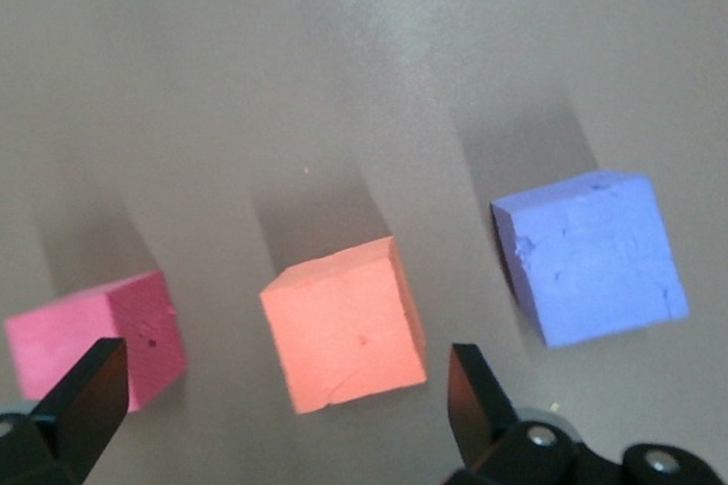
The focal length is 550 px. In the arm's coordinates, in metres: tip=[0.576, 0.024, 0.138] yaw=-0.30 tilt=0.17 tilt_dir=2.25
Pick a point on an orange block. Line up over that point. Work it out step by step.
Orange block: pixel (345, 324)
Spot straight below the gripper: (328, 304)
Error right in the image ≈ 0.007 m
Error up in the image ≈ -0.008 m
Image right, in the arm's axes = (cos(yaw), sin(yaw)) = (cos(-0.30), sin(-0.30)) = (0.955, -0.296)
Image up, in the arm's axes = (-sin(yaw), cos(yaw)) = (0.296, 0.955)
Move = error right × image right + error up × image up = 0.007 × (0.955, -0.296) + (-0.008) × (0.296, 0.955) = (0.004, -0.010) m
Goal = tip + move = (0.576, 0.024) + (0.004, -0.010) = (0.580, 0.014) m
Distance to move = √(0.004² + (-0.010)²) = 0.011 m
Lined up already (within 0.02 m)? 0.011 < 0.02, so yes
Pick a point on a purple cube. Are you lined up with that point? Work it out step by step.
Purple cube: pixel (590, 256)
Spot straight below the gripper: (328, 304)
Error right in the image ≈ 0.113 m
Error up in the image ≈ 0.023 m
Image right, in the arm's axes = (cos(yaw), sin(yaw)) = (cos(-0.30), sin(-0.30)) = (0.955, -0.296)
Image up, in the arm's axes = (-sin(yaw), cos(yaw)) = (0.296, 0.955)
Move = error right × image right + error up × image up = 0.113 × (0.955, -0.296) + 0.023 × (0.296, 0.955) = (0.115, -0.011) m
Goal = tip + move = (0.576, 0.024) + (0.115, -0.011) = (0.691, 0.013) m
Distance to move = √(0.115² + (-0.011)²) = 0.116 m
Lined up (within 0.02 m)? 0.116 ≥ 0.02, so no
